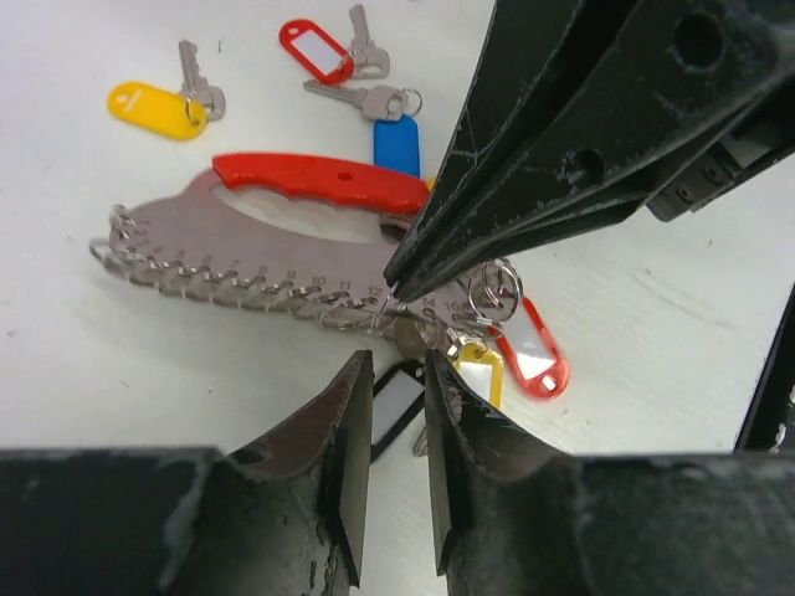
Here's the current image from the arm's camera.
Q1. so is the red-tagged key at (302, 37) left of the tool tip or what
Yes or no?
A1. Yes.

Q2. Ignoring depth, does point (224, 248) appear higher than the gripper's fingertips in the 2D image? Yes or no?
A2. Yes.

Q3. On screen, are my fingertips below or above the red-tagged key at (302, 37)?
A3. In the image, the fingertips are below the red-tagged key at (302, 37).

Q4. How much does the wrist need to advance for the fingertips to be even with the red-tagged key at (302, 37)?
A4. About 18.7 cm.

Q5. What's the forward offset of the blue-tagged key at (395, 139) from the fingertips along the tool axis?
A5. 12.9 cm in the pointing direction.

